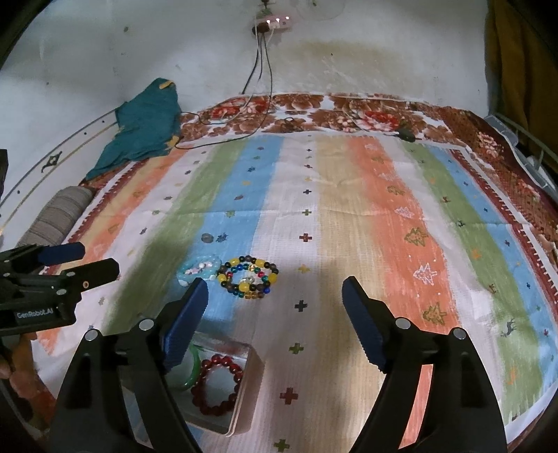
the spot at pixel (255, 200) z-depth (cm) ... 42.6
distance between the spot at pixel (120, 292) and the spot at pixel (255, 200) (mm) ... 313
